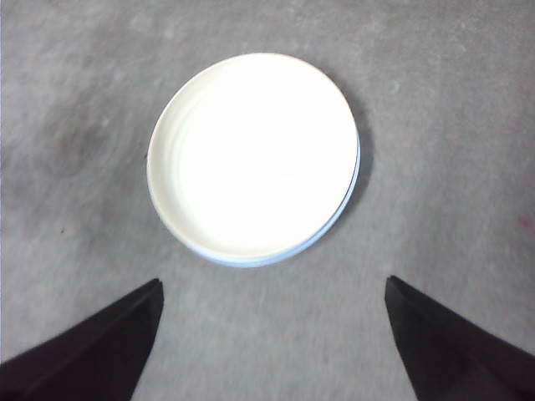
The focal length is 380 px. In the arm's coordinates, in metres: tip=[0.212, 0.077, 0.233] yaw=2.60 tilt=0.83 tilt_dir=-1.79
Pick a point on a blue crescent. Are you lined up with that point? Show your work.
Blue crescent: pixel (321, 231)
Going straight down, the gripper lands at: (357, 334)
Error right in the picture ≈ -0.021 m
Error up in the picture ≈ 0.082 m
Picture right, in the arm's axes = (cos(yaw), sin(yaw)) = (cos(2.60), sin(2.60)) = (-0.857, 0.516)
Picture up, in the arm's axes = (-sin(yaw), cos(yaw)) = (-0.516, -0.857)
Move = error right · picture right + error up · picture up = -0.021 · (-0.857, 0.516) + 0.082 · (-0.516, -0.857) = (-0.024, -0.081) m
Target = tip + move = (0.212, 0.077) + (-0.024, -0.081) = (0.188, -0.004) m
Length of the move = √((-0.024)² + (-0.081)²) = 0.084 m
Lined up (within 0.02 m)? 0.084 ≥ 0.02, so no
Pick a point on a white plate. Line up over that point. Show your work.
White plate: pixel (255, 154)
Going straight down, the gripper lands at: (357, 334)
Error right in the picture ≈ -0.086 m
Error up in the picture ≈ 0.172 m
Picture right, in the arm's axes = (cos(yaw), sin(yaw)) = (cos(2.60), sin(2.60)) = (-0.857, 0.516)
Picture up, in the arm's axes = (-sin(yaw), cos(yaw)) = (-0.516, -0.857)
Move = error right · picture right + error up · picture up = -0.086 · (-0.857, 0.516) + 0.172 · (-0.516, -0.857) = (-0.015, -0.192) m
Target = tip + move = (0.212, 0.077) + (-0.015, -0.192) = (0.197, -0.115) m
Length of the move = √((-0.015)² + (-0.192)²) = 0.193 m
Already lined up (within 0.02 m)? 0.193 ≥ 0.02, so no
